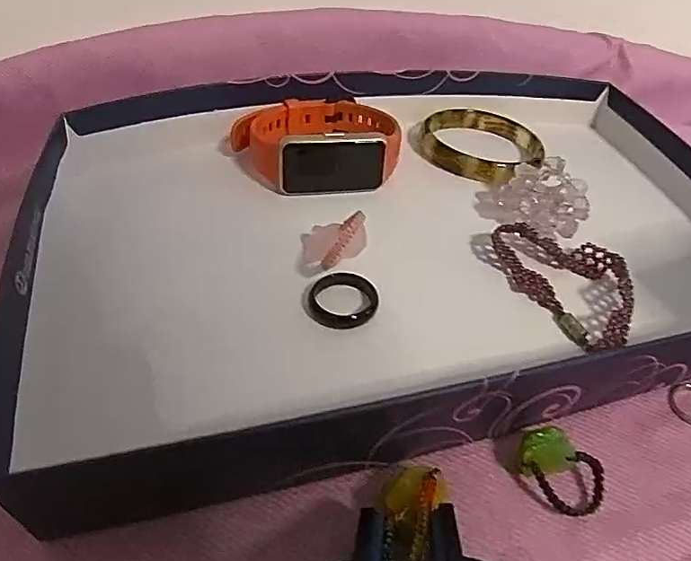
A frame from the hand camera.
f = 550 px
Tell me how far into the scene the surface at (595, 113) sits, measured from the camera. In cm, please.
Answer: 30.4 centimeters
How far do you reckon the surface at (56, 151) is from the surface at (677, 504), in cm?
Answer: 26.4 centimeters
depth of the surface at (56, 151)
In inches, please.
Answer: 8.3 inches
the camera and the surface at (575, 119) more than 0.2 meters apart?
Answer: yes
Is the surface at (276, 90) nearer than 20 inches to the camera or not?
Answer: yes
